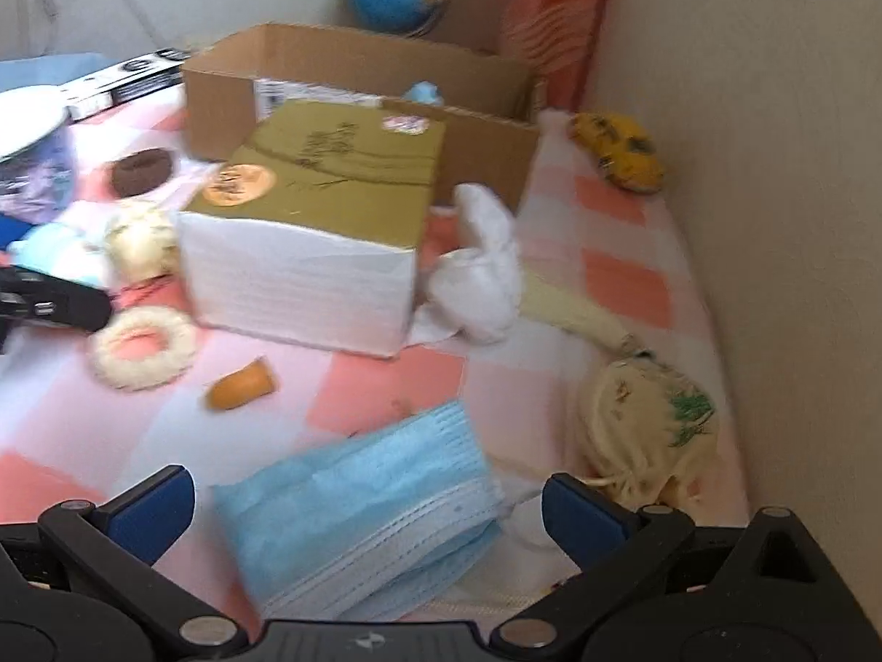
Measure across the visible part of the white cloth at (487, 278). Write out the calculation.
Actual size ≈ 4.1 cm
Opposite edges: (437, 262), (522, 289)
Apparent size = √((522 − 437)² + (289 − 262)²) = 89 px
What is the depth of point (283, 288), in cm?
21.2
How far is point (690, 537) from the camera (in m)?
0.073
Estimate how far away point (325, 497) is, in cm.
15.0
